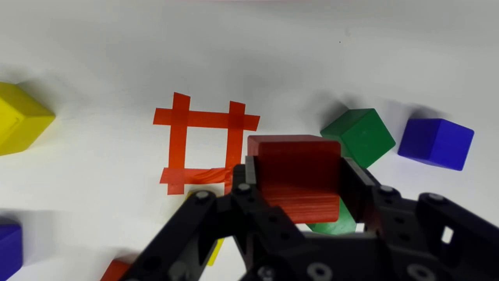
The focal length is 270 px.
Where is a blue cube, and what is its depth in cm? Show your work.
Location: (435, 143)
Edges: (429, 164), (443, 119)
Apparent size = √((443 − 429)² + (164 − 119)²) = 47 px
Real size ≈ 5.3 cm
Distance from the camera = focal length × real size / apparent size = 270 × 5.3 / 47 = 30.4 cm
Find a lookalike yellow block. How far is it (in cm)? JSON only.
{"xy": [26, 118], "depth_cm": 23.5}
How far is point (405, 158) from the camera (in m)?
0.35
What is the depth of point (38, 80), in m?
0.27
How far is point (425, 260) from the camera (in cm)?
7.4
